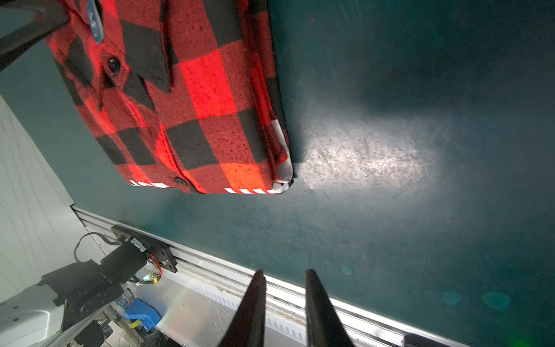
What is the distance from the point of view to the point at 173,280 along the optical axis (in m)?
0.471

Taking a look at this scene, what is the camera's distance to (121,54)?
154mm

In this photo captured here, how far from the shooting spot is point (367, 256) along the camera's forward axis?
19.2 cm

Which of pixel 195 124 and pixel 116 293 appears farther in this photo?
pixel 116 293

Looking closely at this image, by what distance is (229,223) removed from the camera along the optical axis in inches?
10.66

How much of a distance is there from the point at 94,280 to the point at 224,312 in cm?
23.5

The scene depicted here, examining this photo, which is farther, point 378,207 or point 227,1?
point 378,207

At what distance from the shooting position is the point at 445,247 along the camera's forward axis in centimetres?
15.5

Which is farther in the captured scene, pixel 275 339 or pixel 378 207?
pixel 275 339

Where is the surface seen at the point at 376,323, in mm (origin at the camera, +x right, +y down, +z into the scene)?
(111, 158, 234)

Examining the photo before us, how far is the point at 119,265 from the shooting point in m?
0.395

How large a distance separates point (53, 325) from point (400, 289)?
1.554 feet

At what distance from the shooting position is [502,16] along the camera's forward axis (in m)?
0.092

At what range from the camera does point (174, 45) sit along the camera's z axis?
13.3cm

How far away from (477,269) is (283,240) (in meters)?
0.165

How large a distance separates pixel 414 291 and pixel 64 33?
39.8 cm

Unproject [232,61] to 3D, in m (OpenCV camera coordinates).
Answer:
(-0.028, -0.065, 0.123)
